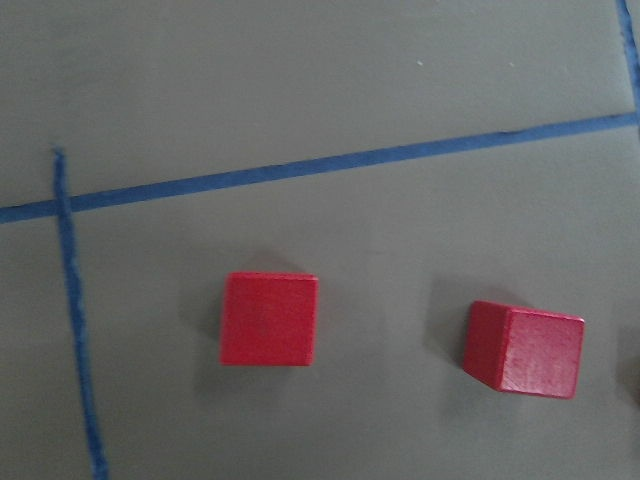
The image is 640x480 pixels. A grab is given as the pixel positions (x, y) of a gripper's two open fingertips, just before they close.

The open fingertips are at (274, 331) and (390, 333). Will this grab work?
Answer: No

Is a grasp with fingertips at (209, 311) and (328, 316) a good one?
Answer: Yes

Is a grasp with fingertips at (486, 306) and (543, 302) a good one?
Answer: No

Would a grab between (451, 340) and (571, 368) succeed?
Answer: Yes

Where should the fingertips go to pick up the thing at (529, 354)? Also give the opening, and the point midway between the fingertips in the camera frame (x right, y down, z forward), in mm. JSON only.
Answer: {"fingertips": [[482, 291], [537, 399]], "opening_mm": 76, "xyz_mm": [117, 64, 287]}

